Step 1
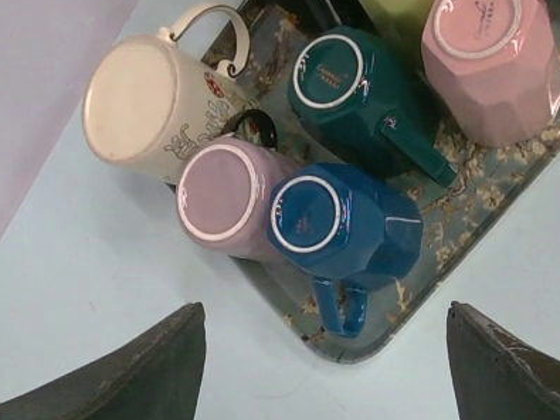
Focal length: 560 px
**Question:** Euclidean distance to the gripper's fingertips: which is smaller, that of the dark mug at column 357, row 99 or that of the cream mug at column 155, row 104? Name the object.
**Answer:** dark mug

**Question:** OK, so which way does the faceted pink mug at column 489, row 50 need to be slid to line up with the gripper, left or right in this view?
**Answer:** left

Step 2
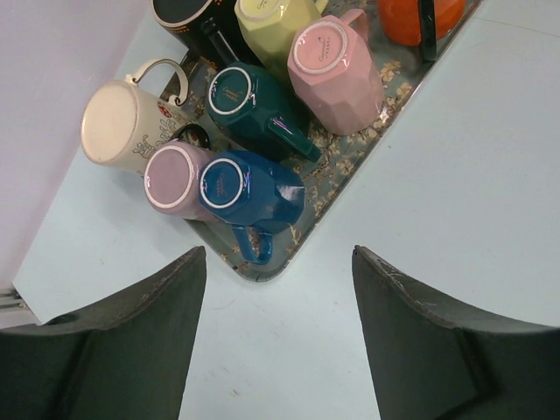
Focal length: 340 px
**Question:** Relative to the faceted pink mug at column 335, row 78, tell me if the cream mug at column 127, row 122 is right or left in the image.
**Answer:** left

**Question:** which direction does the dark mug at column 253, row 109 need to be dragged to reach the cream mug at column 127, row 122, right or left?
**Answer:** left

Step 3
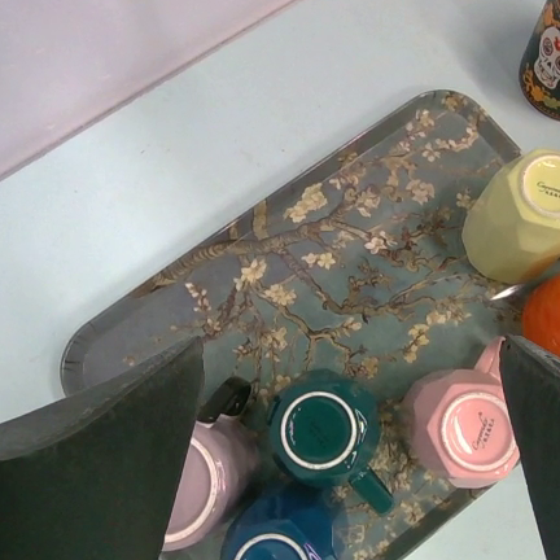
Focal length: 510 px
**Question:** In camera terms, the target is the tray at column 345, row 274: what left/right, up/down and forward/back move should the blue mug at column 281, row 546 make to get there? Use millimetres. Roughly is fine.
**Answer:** 34 right, 165 up, 153 forward

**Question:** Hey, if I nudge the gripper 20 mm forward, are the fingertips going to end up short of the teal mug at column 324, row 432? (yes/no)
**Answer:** Yes

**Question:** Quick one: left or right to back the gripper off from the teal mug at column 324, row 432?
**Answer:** right

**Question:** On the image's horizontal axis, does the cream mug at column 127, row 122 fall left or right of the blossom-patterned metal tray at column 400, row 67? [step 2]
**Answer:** left

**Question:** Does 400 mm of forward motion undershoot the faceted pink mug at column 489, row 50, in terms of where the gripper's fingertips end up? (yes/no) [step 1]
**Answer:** No

